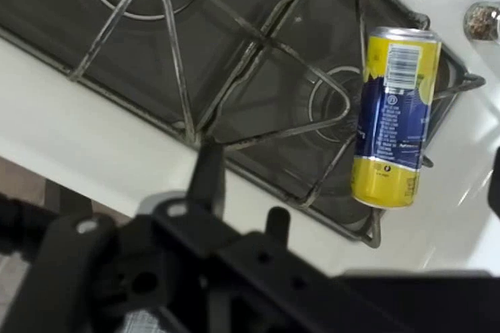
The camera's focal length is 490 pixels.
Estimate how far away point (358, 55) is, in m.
0.476
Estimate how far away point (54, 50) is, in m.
0.365
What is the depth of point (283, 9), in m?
0.428
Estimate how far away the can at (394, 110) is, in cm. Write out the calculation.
True size ≈ 14.5 cm
Opposite edges: (380, 207), (407, 29)
Apparent size = √((407 - 380)² + (207 - 29)²) = 180 px
Depth = focal length × true size / apparent size = 490 × 14.5 / 180 = 39.5 cm
